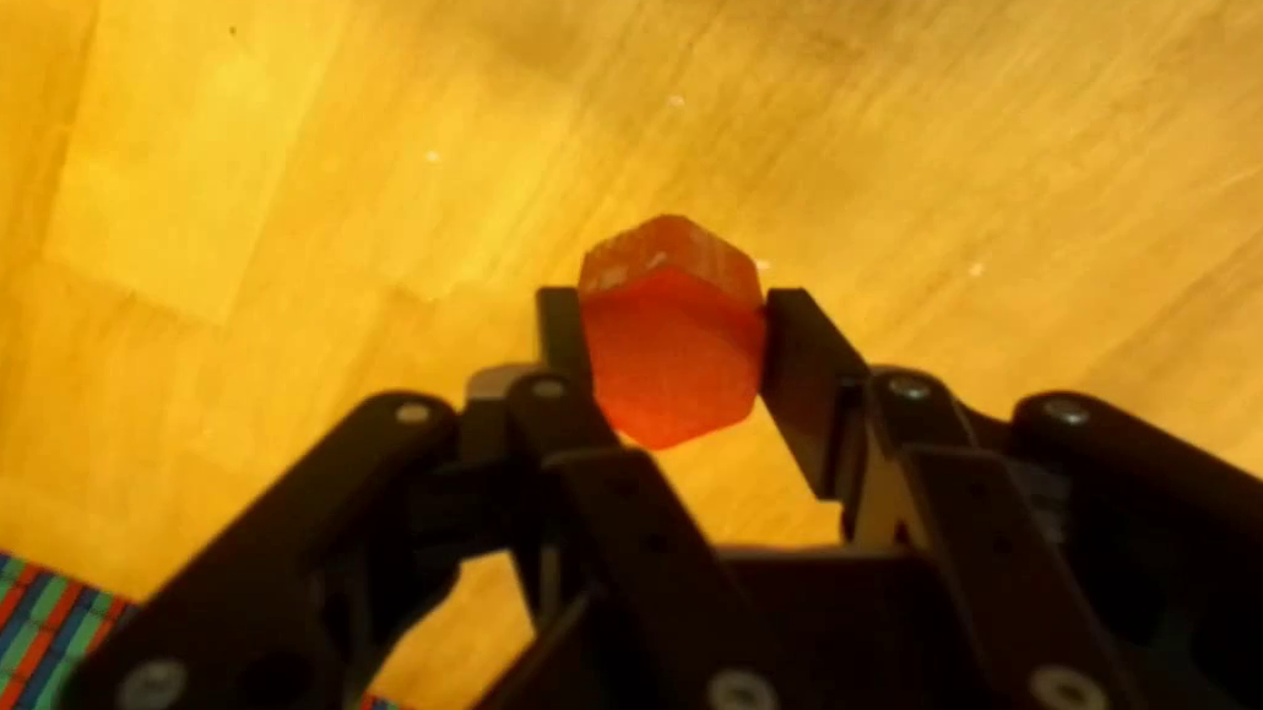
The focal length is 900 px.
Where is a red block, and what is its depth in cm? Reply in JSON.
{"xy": [671, 282], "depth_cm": 16.0}
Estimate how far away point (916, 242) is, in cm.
32.7
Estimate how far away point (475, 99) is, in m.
0.314
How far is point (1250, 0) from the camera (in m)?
0.270
